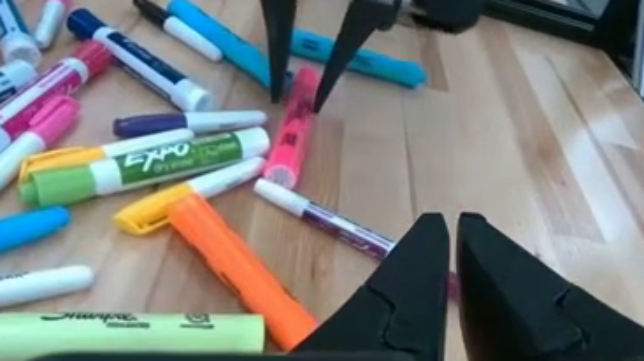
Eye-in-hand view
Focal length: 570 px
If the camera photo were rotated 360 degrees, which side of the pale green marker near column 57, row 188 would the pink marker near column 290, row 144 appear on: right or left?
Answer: Right.
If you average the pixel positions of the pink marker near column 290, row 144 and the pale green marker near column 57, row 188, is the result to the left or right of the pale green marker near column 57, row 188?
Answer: Right.
